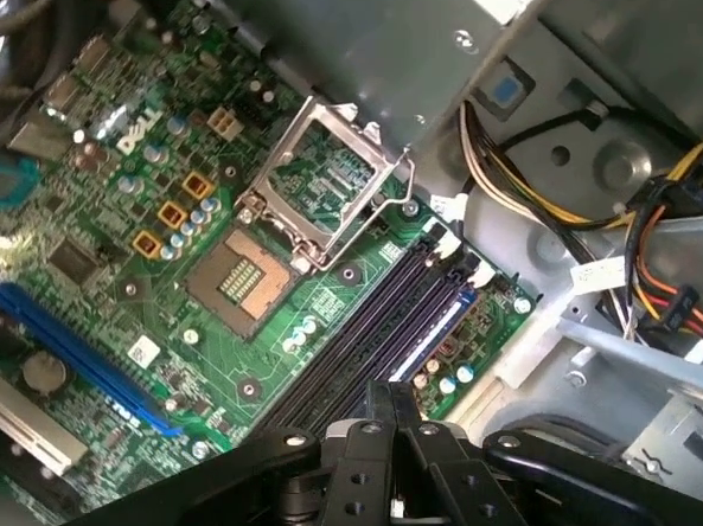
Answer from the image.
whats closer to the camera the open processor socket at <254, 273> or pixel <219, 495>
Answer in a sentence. Out of the open processor socket at <254, 273> and pixel <219, 495>, closest to the camera is pixel <219, 495>.
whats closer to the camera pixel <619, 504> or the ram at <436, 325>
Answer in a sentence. Out of pixel <619, 504> and the ram at <436, 325>, closest to the camera is pixel <619, 504>.
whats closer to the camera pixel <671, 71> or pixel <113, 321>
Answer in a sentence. Out of pixel <671, 71> and pixel <113, 321>, closest to the camera is pixel <671, 71>.
